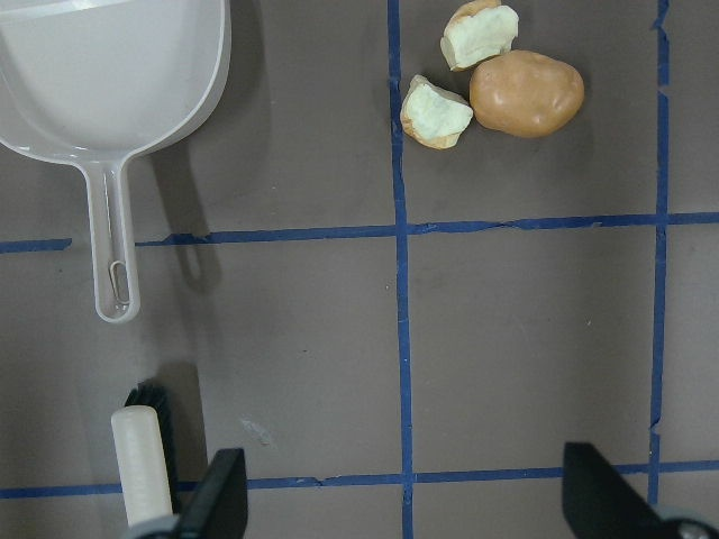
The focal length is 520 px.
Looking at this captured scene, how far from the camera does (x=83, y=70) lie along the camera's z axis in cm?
46.0

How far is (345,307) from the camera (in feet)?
1.589

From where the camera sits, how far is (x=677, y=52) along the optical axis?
458mm

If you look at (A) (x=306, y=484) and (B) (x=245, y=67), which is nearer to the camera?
(B) (x=245, y=67)

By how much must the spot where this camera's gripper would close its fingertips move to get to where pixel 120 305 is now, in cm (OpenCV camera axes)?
(-20.2, -2.9, 25.2)

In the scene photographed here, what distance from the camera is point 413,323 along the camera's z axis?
486 millimetres

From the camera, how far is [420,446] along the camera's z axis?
499 millimetres

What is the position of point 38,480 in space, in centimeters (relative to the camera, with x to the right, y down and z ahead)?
(-31.4, 20.5, 50.4)

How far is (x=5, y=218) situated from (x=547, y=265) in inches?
19.67

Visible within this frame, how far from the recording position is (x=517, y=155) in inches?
18.47

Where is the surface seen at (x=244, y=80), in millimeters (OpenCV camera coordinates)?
(-104, -168, 462)

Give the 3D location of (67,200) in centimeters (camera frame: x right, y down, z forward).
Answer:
(-26.8, -6.3, 47.5)

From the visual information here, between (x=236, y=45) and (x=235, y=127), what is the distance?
0.071m

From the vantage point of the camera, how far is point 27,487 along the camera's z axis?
505 mm

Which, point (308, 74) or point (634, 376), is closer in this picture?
point (308, 74)

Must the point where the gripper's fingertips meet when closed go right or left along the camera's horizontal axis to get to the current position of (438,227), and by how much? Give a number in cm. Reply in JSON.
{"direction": "right", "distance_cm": 5.8}

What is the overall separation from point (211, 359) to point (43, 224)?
197 mm

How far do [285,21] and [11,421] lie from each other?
0.453m

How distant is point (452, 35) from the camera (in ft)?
1.405

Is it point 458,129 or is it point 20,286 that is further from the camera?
point 20,286

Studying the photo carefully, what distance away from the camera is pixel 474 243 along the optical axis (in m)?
0.478

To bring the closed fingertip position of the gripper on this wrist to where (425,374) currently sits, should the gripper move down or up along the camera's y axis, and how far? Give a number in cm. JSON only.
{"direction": "down", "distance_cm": 4.1}

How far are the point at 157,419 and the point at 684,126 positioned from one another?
532mm

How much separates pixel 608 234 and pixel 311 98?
0.295 m

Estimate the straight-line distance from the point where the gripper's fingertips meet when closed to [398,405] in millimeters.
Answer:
343
